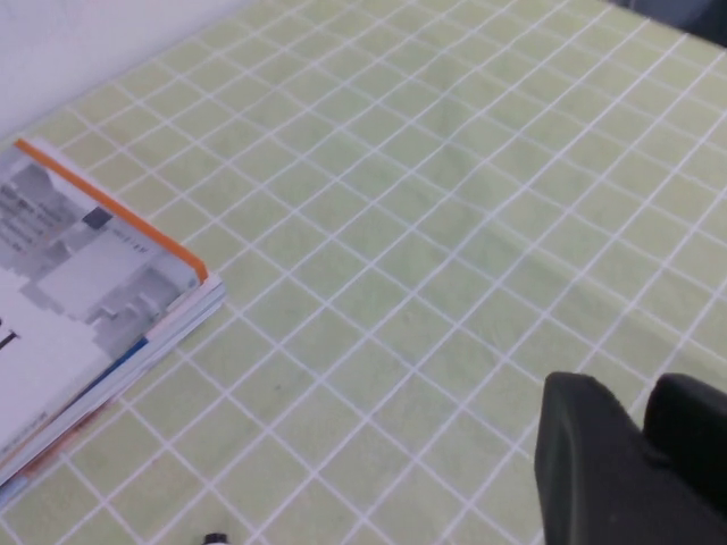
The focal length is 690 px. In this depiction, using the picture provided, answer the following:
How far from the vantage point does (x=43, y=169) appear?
1.597 ft

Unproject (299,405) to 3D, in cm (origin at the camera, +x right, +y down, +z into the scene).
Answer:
(-3.6, 7.9, 44.0)

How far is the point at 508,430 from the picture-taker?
1.401 feet

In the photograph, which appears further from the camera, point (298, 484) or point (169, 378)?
point (169, 378)

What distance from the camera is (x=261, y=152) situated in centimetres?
57.9

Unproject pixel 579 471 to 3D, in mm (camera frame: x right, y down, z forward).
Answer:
(21, 18, 65)

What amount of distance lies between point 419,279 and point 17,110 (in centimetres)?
38.0

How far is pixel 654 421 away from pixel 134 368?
0.372 m

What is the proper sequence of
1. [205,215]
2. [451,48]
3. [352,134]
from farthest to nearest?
[451,48], [352,134], [205,215]

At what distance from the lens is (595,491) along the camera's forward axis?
59mm

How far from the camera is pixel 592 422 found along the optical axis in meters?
0.085

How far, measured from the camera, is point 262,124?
60.1 centimetres

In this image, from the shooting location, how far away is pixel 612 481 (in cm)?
6.3

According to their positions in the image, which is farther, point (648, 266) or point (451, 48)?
point (451, 48)

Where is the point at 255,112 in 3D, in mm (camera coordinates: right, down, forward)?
(-89, -150, 610)

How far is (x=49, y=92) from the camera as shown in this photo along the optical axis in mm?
610

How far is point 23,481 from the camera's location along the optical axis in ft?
1.346

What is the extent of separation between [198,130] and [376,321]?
25.1cm

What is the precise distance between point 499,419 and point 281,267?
0.190 metres

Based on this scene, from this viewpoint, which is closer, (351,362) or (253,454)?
(253,454)

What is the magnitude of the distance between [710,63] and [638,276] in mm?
271

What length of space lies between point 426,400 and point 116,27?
442 millimetres

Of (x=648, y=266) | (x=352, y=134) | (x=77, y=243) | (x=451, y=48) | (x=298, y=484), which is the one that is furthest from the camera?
(x=451, y=48)
